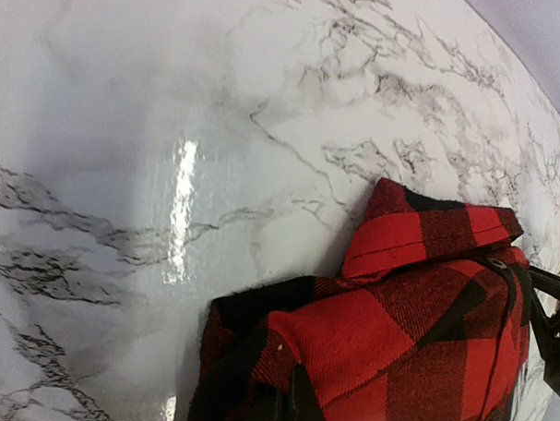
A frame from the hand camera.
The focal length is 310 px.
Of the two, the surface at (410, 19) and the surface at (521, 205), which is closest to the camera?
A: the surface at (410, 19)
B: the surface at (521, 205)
A
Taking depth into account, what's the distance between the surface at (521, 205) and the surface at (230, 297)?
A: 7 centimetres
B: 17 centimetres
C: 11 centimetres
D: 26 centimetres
D
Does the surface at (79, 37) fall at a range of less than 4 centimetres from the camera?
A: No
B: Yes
A
